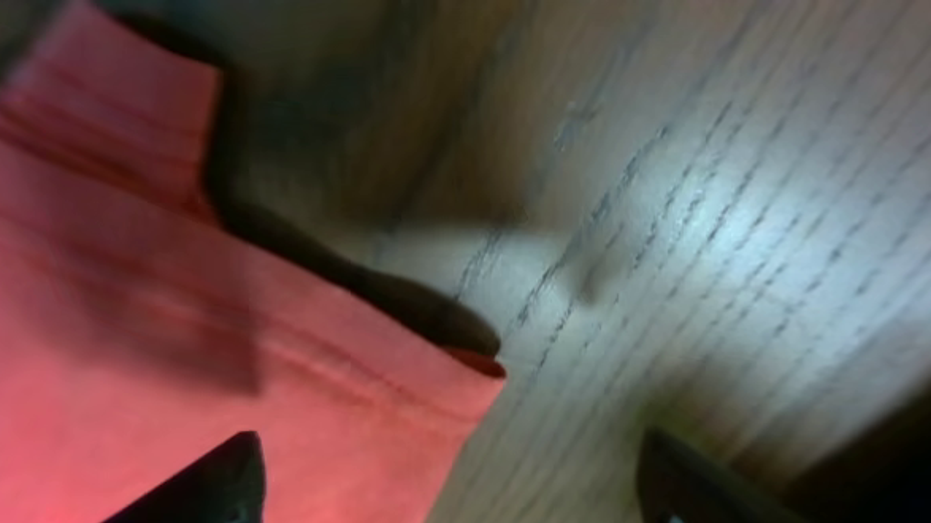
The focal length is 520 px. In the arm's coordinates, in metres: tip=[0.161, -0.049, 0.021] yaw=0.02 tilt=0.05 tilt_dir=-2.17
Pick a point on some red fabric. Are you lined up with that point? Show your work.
Red fabric: at (146, 339)
Where the gripper would land: (450, 386)
Offset right in the picture: about -0.069 m
Offset up in the picture: about 0.009 m
Picture right, in the arm's axes = (cos(yaw), sin(yaw)) = (cos(0.02), sin(0.02)) = (1.000, 0.020)
Picture up, in the arm's axes = (-sin(yaw), cos(yaw)) = (-0.020, 1.000)
Move = offset right * picture right + offset up * picture up = -0.069 * (1.000, 0.020) + 0.009 * (-0.020, 1.000) = (-0.069, 0.008) m
Goal = tip + move = (0.161, -0.049) + (-0.069, 0.008) = (0.092, -0.041) m
Length of the move = sqrt((-0.069)^2 + 0.008^2) = 0.069 m
Lined up (within 0.02 m)? 0.069 >= 0.02, so no
